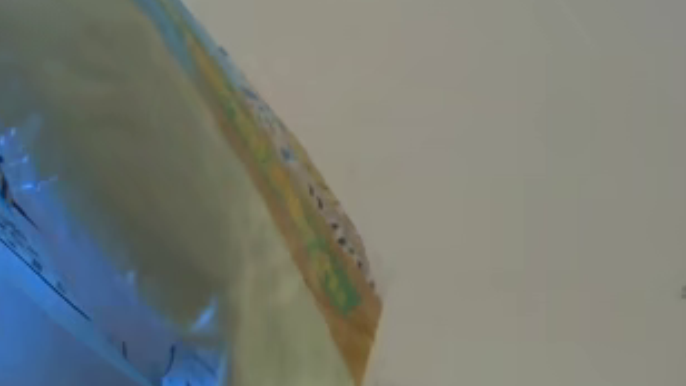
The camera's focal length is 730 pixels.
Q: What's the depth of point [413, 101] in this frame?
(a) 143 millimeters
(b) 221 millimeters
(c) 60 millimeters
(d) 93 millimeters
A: (b) 221 millimeters
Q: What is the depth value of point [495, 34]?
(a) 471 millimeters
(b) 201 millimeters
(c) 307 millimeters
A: (b) 201 millimeters
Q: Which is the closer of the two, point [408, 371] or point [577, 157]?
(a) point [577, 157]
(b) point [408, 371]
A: (a) point [577, 157]
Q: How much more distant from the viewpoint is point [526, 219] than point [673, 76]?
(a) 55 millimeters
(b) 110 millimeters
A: (a) 55 millimeters
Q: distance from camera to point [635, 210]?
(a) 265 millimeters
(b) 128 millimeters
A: (a) 265 millimeters
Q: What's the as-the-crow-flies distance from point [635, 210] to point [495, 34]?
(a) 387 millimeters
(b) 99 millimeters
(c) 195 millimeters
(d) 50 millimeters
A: (b) 99 millimeters
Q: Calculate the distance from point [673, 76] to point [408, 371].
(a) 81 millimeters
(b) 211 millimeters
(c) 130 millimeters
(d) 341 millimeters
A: (b) 211 millimeters
